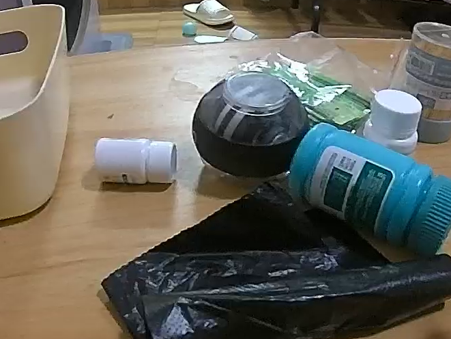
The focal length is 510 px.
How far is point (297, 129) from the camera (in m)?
0.297
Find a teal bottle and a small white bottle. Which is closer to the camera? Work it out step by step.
Teal bottle: pixel (386, 194), depth ≈ 25.5 cm
Small white bottle: pixel (390, 126), depth ≈ 28.4 cm
Depths: 25.5 < 28.4
Closer to the camera: teal bottle
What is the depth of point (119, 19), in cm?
186.8
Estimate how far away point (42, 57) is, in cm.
38.3
